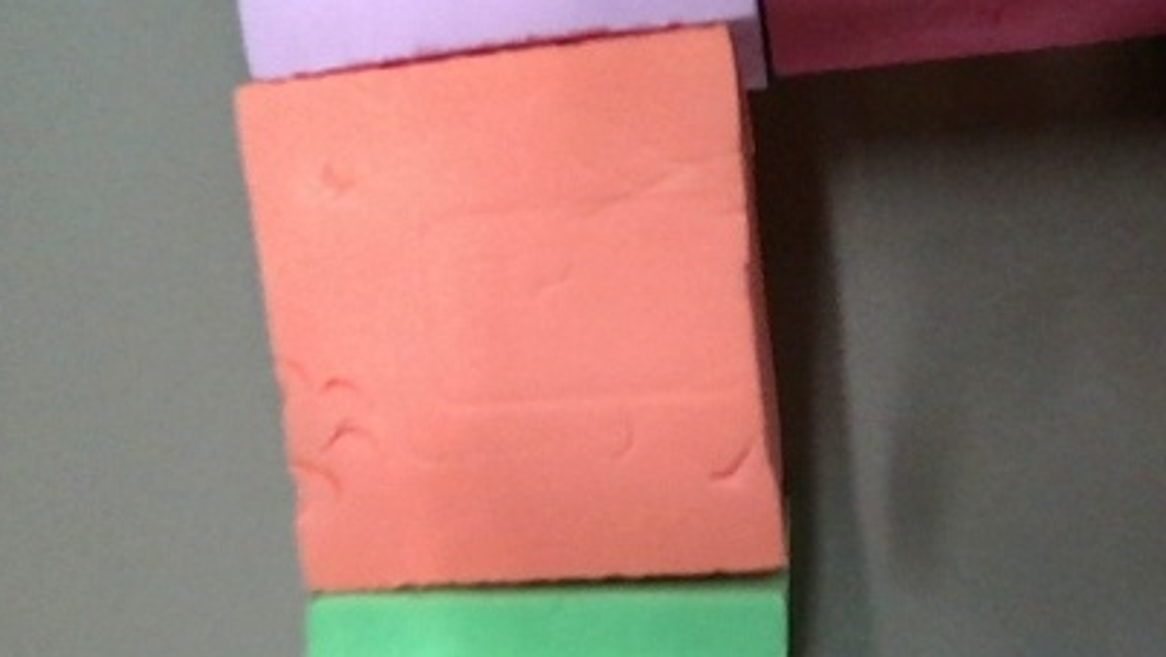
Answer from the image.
In reality, the orange block is 5.7 cm wide.
